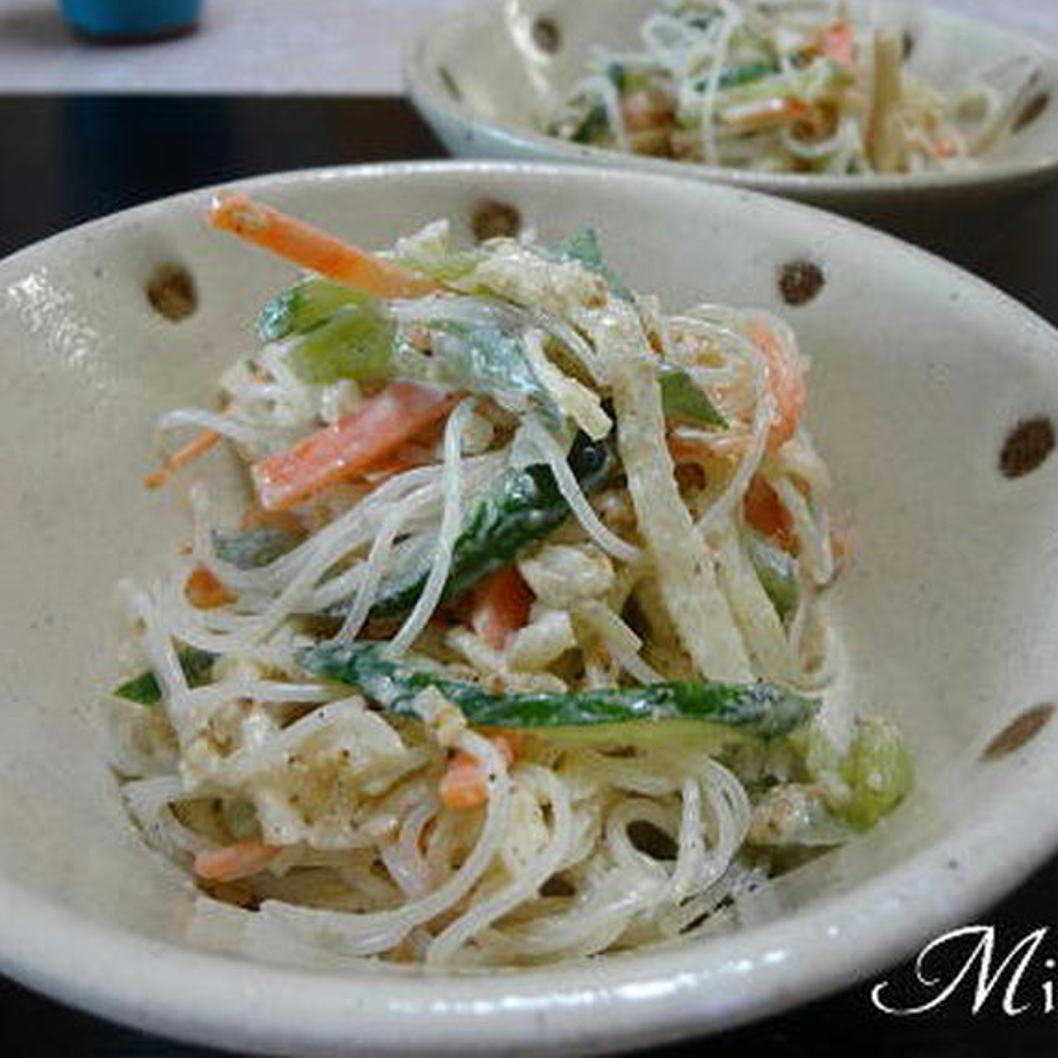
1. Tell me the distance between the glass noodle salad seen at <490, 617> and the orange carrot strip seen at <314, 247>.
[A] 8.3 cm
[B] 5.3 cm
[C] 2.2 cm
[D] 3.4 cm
[B]
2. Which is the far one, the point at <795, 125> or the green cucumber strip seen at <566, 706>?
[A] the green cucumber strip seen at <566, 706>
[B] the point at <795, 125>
[B]
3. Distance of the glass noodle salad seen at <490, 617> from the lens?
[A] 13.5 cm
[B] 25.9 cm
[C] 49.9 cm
[B]
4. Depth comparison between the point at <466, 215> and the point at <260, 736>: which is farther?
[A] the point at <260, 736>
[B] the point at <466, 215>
[B]
